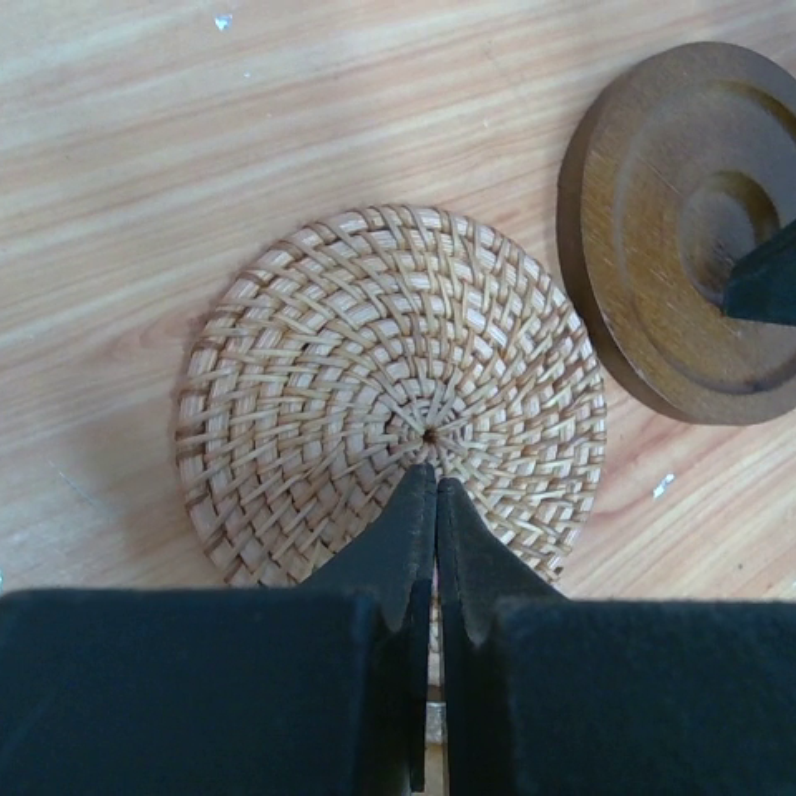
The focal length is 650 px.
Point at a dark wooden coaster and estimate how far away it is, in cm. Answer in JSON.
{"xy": [705, 148], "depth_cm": 18.3}
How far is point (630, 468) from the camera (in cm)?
18.4
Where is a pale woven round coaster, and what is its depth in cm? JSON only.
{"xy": [392, 339], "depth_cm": 15.0}
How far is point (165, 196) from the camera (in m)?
0.14
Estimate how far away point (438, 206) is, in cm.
15.9
